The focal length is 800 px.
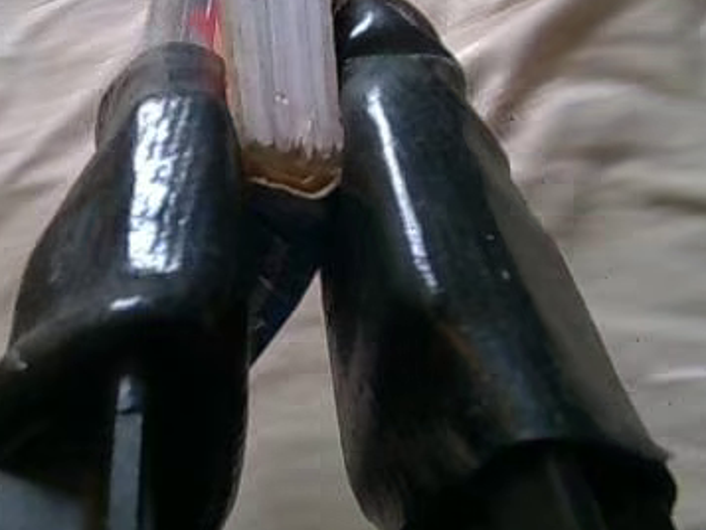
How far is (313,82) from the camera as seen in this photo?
69 millimetres

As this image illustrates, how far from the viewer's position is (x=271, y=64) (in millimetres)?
68

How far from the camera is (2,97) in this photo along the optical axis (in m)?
0.480

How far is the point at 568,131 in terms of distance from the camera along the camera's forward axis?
0.377m

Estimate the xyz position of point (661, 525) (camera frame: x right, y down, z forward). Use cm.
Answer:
(2.7, 2.3, 7.7)

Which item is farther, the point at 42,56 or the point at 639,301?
the point at 42,56

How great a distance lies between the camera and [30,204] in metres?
0.425

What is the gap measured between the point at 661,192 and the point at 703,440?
107 millimetres

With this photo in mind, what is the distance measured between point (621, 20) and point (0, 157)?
0.357 m

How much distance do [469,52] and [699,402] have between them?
7.94 inches

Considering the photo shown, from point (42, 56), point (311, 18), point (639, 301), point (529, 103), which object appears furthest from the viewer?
point (42, 56)

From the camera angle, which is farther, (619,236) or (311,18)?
(619,236)

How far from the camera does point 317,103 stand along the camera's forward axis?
6.8 centimetres

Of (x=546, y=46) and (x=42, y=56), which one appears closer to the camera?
(x=546, y=46)

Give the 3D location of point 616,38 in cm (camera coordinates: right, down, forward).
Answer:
(13.0, -11.4, 40.2)

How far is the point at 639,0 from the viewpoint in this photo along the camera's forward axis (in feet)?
1.357

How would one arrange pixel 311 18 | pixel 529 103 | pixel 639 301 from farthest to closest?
pixel 529 103, pixel 639 301, pixel 311 18

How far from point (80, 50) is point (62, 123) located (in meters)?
0.065

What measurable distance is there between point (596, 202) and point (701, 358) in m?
0.078

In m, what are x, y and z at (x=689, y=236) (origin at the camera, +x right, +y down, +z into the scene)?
(0.134, -0.013, 0.338)

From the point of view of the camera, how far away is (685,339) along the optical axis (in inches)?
12.46

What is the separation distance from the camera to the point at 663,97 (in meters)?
0.381

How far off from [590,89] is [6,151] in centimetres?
33.0
